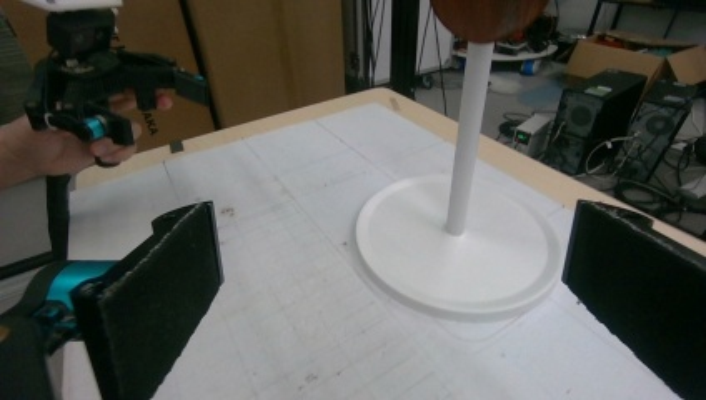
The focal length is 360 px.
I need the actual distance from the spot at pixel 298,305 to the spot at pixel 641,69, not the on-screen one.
245.1 cm
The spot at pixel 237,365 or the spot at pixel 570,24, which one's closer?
the spot at pixel 237,365
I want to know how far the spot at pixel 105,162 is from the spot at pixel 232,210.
13.9 cm
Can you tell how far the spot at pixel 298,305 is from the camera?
32.6 cm
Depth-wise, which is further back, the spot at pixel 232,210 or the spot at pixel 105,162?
the spot at pixel 232,210
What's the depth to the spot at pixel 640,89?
151.7 cm
